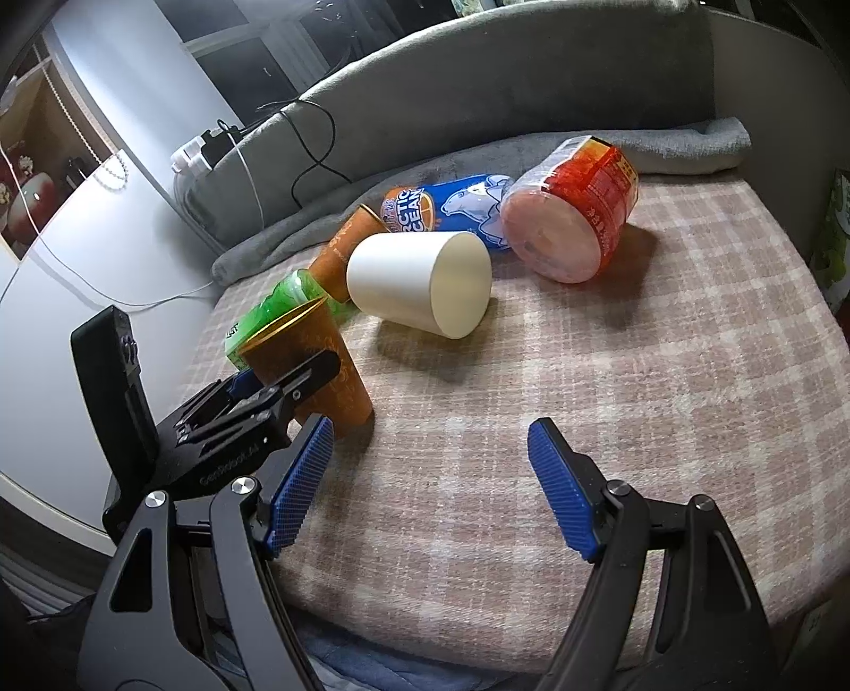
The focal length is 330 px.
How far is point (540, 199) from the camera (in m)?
0.176
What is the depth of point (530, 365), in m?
0.205
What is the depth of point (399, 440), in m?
0.212
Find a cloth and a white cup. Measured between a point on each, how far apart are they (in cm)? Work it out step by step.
Cloth: pixel (697, 368), depth ≈ 14.6 cm
White cup: pixel (429, 281), depth ≈ 19.2 cm
Gap in the image plane ≈ 16.9 cm
Depth gap = 19.2 - 14.6 = 4.6 cm
Distance = √(gap in the image plane² + depth gap²) = √(16.9² + 4.6²) = 17.5 cm
